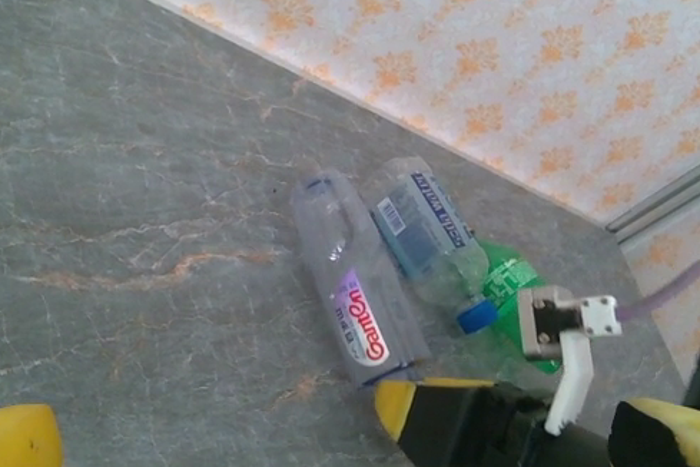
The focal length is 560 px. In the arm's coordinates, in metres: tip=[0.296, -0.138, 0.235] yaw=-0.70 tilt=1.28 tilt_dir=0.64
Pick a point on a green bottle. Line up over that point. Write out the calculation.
Green bottle: at (510, 275)
Spot straight below the gripper: below the image
Gap right in the image ≈ 0.304 m
Gap up in the image ≈ 0.265 m
Image right, in the arm's axes = (cos(yaw), sin(yaw)) = (cos(-0.70), sin(-0.70)) = (0.765, -0.644)
Image up, in the arm's axes = (-sin(yaw), cos(yaw)) = (0.644, 0.765)
Move = gap right × image right + gap up × image up = 0.304 × (0.765, -0.644) + 0.265 × (0.644, 0.765) = (0.403, 0.007) m
Target = tip + move = (0.296, -0.138) + (0.403, 0.007) = (0.699, -0.131) m
Length of the move = √(0.403² + 0.007²) = 0.403 m
Lined up before the move (within 0.02 m)? 0.403 ≥ 0.02, so no
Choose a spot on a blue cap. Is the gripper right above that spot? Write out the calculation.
Blue cap: at (481, 314)
Spot straight below the gripper: below the image
Gap right in the image ≈ 0.276 m
Gap up in the image ≈ 0.225 m
Image right, in the arm's axes = (cos(yaw), sin(yaw)) = (cos(-0.70), sin(-0.70)) = (0.765, -0.644)
Image up, in the arm's axes = (-sin(yaw), cos(yaw)) = (0.644, 0.765)
Move = gap right × image right + gap up × image up = 0.276 × (0.765, -0.644) + 0.225 × (0.644, 0.765) = (0.356, -0.006) m
Target = tip + move = (0.296, -0.138) + (0.356, -0.006) = (0.652, -0.144) m
Length of the move = √(0.356² + (-0.006)²) = 0.356 m
Lined up (within 0.02 m)? 0.356 ≥ 0.02, so no
